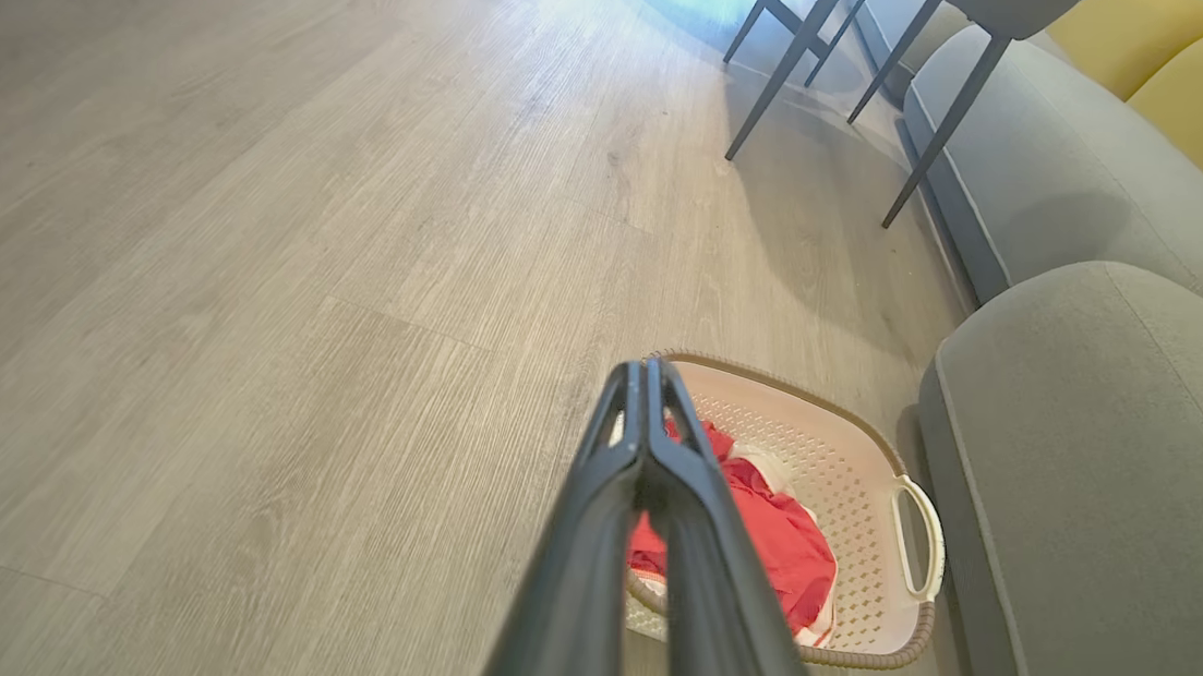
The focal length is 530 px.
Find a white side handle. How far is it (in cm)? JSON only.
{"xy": [905, 485], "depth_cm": 49.8}
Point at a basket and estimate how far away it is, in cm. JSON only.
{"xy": [832, 450], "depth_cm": 55.7}
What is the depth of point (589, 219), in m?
0.81
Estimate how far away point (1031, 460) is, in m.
0.54
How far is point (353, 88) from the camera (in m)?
0.79
